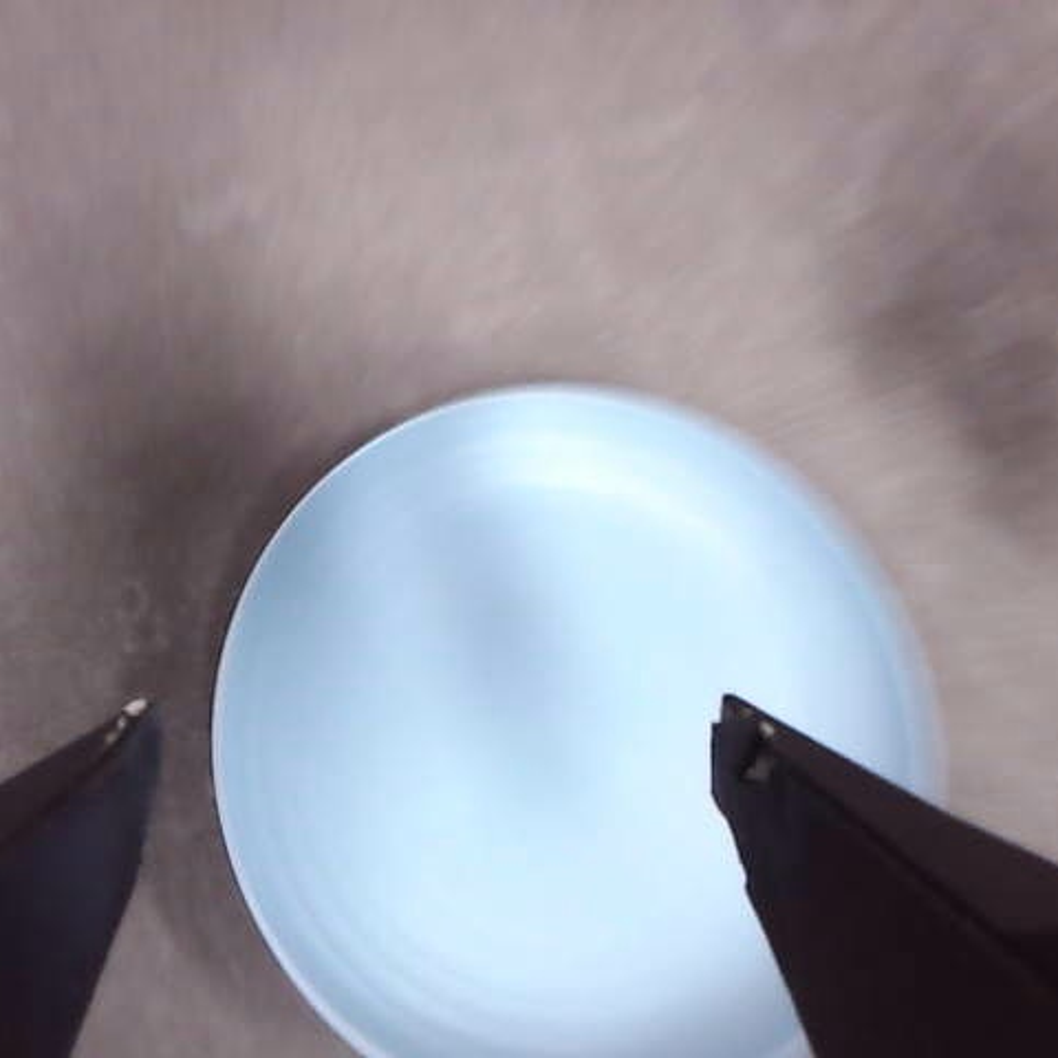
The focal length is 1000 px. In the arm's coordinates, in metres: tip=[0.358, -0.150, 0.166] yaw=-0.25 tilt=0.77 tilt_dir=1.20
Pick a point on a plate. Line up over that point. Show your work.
Plate: at (565, 730)
Where the gripper would land: (373, 849)
Error right in the image ≈ 0.055 m
Error up in the image ≈ 0.033 m
Image right, in the arm's axes = (cos(yaw), sin(yaw)) = (cos(-0.25), sin(-0.25)) = (0.969, -0.247)
Image up, in the arm's axes = (-sin(yaw), cos(yaw)) = (0.247, 0.969)
Move = error right × image right + error up × image up = 0.055 × (0.969, -0.247) + 0.033 × (0.247, 0.969) = (0.061, 0.018) m
New position = tip + move = (0.358, -0.150) + (0.061, 0.018) = (0.419, -0.132) m
Distance to move = √(0.061² + 0.018²) = 0.064 m
Lined up before moving (within 0.02 m)? 0.064 ≥ 0.02, so no
